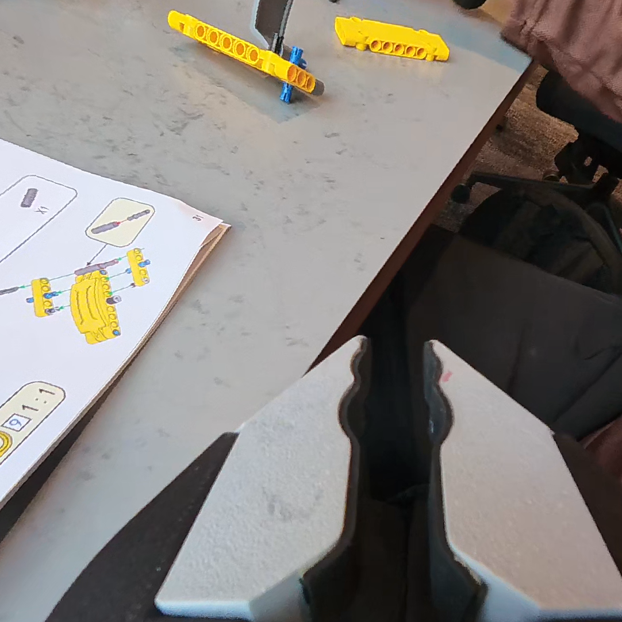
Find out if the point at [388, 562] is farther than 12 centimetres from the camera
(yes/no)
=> yes
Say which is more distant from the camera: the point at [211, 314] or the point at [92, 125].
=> point at [92, 125]
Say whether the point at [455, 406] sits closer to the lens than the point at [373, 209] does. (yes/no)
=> yes
